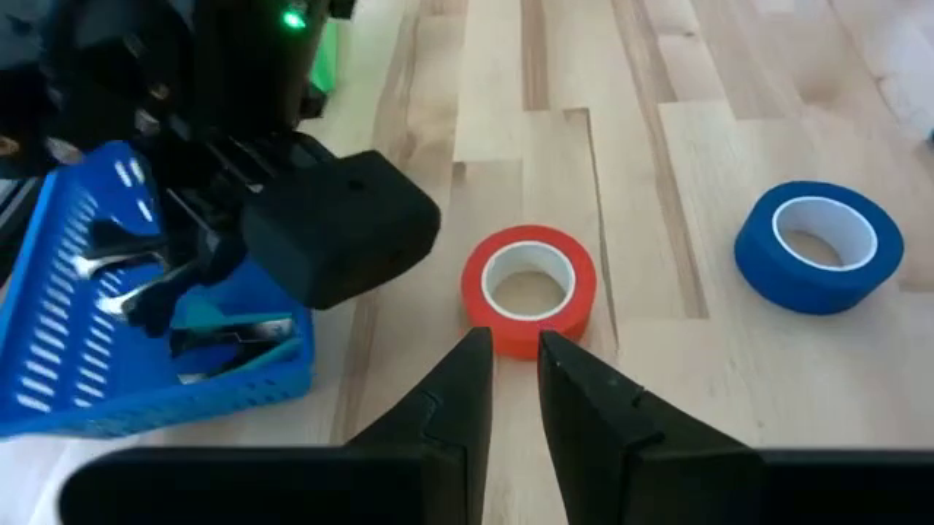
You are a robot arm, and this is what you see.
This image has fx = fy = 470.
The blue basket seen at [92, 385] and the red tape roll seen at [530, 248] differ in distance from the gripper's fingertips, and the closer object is the red tape roll.
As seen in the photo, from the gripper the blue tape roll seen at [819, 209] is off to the right.
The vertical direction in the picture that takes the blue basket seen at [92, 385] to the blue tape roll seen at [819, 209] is up.
